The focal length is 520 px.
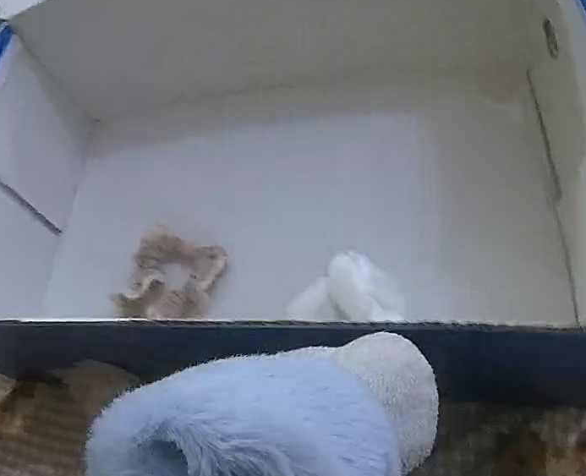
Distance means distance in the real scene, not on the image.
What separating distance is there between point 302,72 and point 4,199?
212mm

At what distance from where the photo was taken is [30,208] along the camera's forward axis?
12.59 inches

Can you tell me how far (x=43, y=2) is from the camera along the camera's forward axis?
0.29 meters

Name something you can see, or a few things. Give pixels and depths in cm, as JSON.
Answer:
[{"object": "beige scrunchie", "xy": [177, 277], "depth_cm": 29.1}]

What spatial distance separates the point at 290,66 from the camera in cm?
34.4

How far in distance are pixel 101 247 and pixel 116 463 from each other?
279 millimetres

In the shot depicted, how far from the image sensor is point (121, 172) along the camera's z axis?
36.2 cm

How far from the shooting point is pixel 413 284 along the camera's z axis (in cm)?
26.0

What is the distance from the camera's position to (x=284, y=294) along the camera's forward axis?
0.27m

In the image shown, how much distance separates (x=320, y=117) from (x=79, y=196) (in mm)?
182

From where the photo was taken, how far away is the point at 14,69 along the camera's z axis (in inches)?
12.20

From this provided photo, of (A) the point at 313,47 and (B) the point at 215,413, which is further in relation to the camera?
(A) the point at 313,47

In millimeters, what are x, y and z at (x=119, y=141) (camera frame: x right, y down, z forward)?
(-129, -78, 380)

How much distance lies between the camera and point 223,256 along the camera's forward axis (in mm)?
295

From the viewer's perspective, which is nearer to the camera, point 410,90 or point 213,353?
point 213,353

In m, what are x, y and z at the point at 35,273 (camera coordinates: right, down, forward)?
(-0.172, 0.018, 0.319)

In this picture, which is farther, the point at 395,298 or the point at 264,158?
the point at 264,158

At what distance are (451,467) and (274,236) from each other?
15.8cm
